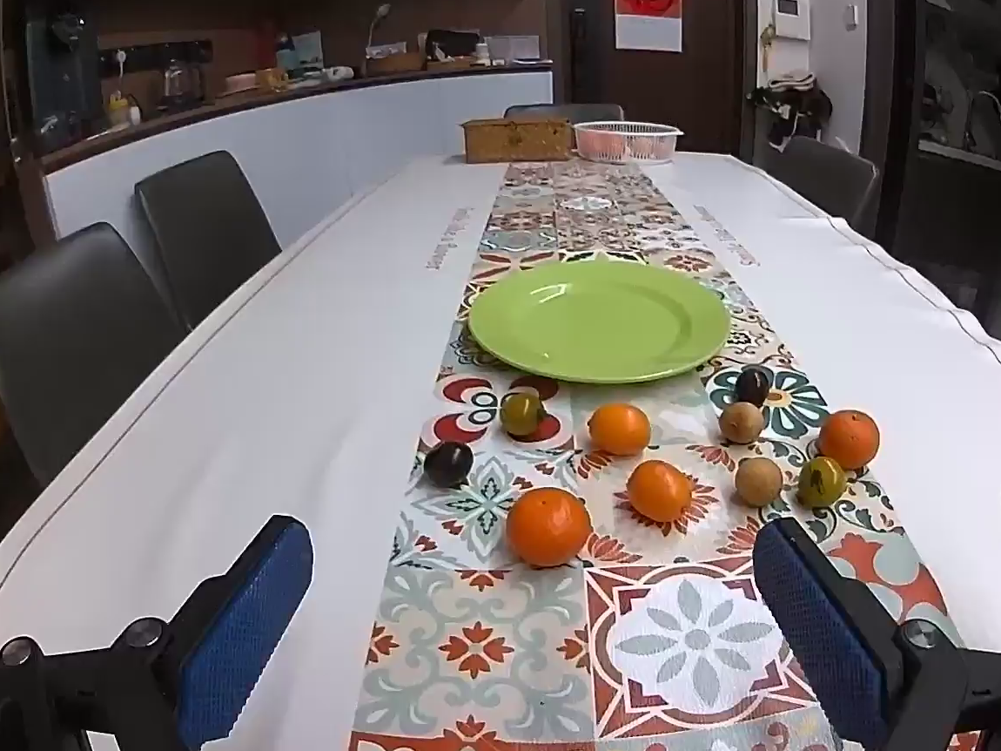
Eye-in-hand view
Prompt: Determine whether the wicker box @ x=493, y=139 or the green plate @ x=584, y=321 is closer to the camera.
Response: the green plate

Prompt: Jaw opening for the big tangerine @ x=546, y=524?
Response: about 4.1 centimetres

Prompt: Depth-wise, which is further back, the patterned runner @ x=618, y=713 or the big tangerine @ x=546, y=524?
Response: the big tangerine

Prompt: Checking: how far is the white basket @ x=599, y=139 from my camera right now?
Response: about 118.1 centimetres

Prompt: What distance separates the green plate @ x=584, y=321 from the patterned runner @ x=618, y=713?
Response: about 34.0 centimetres

